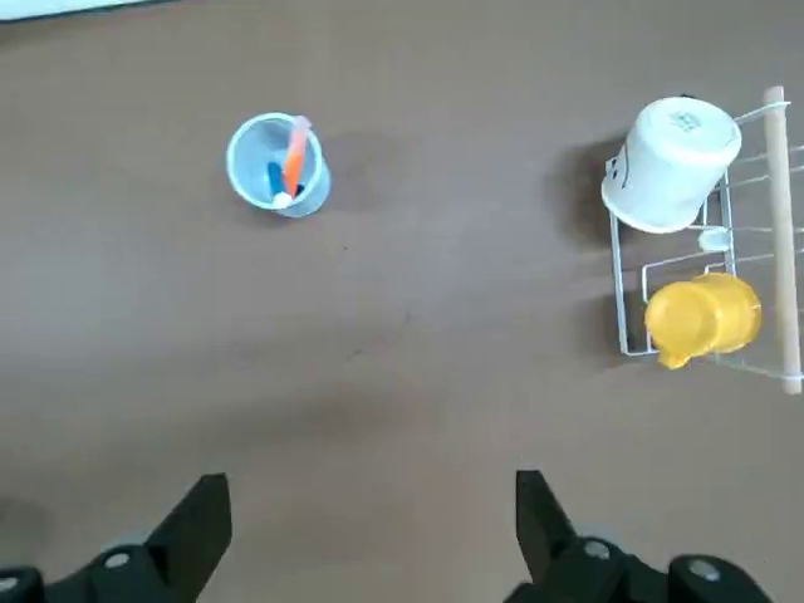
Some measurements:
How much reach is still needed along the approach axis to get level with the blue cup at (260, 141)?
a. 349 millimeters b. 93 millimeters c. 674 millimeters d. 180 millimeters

a

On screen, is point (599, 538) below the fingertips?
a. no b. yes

b

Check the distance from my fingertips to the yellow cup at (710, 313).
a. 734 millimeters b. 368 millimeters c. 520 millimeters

b

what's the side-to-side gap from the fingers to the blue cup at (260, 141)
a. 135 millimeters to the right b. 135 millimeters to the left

b

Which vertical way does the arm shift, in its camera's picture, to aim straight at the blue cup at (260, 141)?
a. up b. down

a

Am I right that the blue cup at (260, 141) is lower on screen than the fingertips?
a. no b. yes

a

